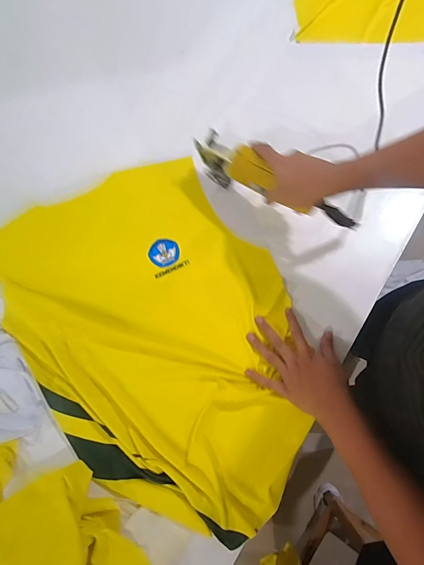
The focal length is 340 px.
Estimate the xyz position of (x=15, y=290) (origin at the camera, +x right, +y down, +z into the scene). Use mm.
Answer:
(-370, 20, 656)

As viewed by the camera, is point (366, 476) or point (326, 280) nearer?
point (366, 476)

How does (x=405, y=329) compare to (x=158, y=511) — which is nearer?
(x=405, y=329)

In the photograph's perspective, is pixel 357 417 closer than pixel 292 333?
Yes

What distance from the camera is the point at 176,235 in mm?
678

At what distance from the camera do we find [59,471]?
525 millimetres

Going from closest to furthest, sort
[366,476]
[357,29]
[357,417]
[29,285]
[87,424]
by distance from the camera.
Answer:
1. [366,476]
2. [357,417]
3. [87,424]
4. [29,285]
5. [357,29]

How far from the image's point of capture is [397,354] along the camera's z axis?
39.7 centimetres

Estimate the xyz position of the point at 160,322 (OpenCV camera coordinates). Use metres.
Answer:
(-0.096, 0.079, 0.627)

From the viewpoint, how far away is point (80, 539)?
0.483m

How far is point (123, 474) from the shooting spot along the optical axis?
543 millimetres

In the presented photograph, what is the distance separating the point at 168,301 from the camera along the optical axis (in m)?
0.641

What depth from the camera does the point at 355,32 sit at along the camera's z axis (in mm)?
789

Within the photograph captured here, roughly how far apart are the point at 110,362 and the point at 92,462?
171 mm

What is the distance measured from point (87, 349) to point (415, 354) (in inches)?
20.66

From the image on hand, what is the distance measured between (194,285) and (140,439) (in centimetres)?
29.2

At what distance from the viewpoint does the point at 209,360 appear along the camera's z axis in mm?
594

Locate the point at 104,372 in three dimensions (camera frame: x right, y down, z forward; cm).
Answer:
(-19.3, 16.5, 59.9)

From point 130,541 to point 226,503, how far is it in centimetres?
16.5

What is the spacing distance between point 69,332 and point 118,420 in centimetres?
18.8

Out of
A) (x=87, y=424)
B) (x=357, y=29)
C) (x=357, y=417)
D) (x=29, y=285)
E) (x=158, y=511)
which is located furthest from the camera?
(x=357, y=29)

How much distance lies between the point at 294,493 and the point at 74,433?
1.053 m

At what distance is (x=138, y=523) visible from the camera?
52.5cm
